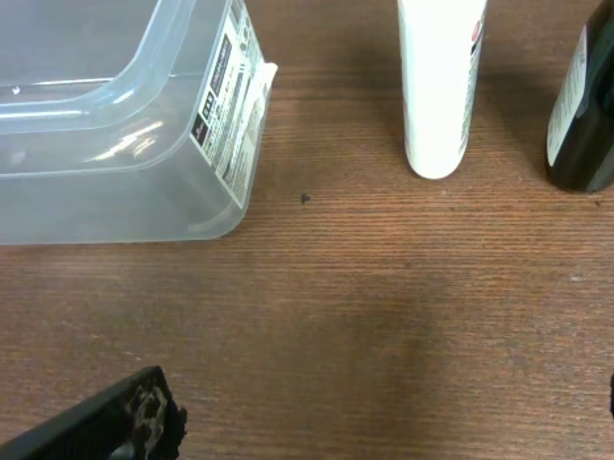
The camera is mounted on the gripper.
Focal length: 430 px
Seen in this image, does the gripper lie right or left of the white bottle @ (x=440, y=78)? -> left
Would advancing the gripper 4 cm along its pointing direction carry the fingertips beyond the point level with the white bottle @ (x=440, y=78)? -> No
Should the gripper move up or down in the image if it needs to get away from the white bottle @ (x=440, y=78)? -> down
